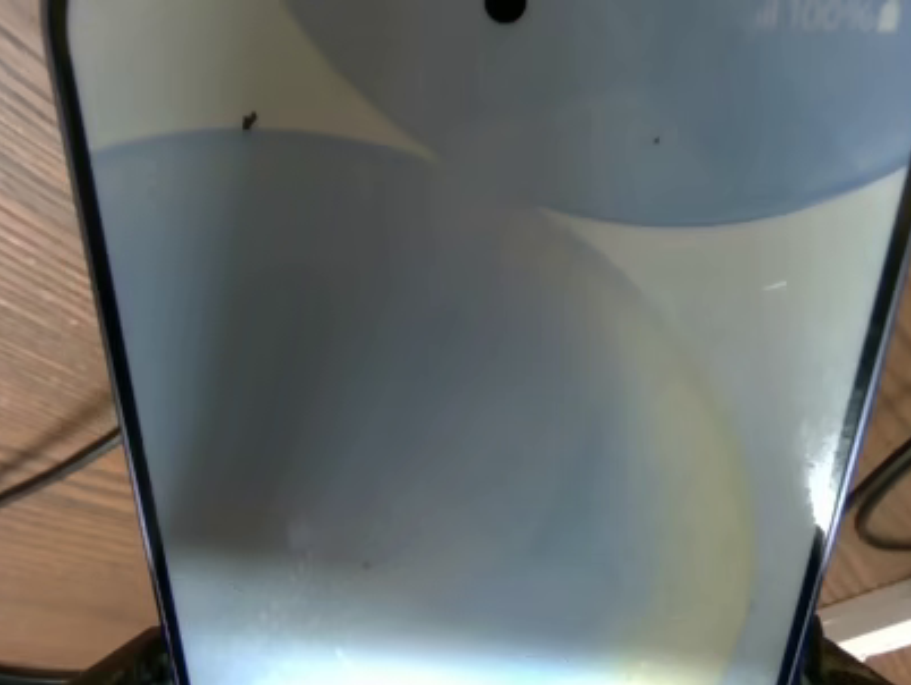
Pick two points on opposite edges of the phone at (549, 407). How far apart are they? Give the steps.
Actual size ≈ 7.4 cm
Endpoints: (118, 407), (866, 407)
Apparent size = 866 − 118 = 748 px
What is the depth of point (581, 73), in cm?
6.1
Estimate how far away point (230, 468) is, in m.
0.08
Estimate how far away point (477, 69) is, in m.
0.06
